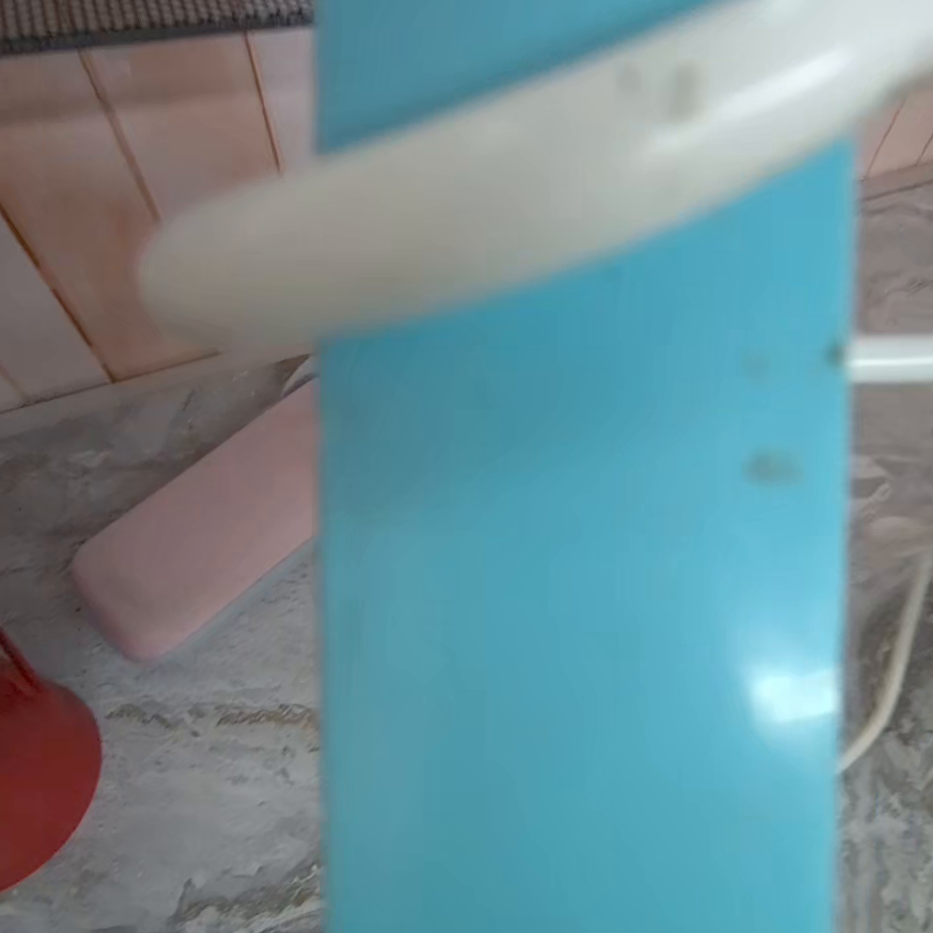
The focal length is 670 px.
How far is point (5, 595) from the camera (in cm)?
35.1
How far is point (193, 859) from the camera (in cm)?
30.8
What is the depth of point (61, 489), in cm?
38.2
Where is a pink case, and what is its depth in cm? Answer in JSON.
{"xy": [200, 541], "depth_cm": 33.6}
